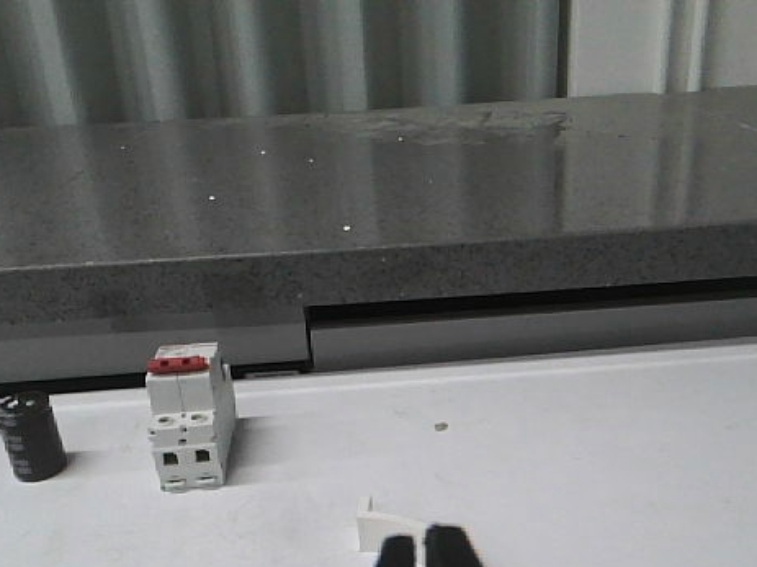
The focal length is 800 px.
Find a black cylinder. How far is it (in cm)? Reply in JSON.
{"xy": [31, 437], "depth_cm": 46.8}
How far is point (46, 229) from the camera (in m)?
0.605
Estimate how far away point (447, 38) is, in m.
1.004
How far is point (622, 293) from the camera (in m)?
0.599
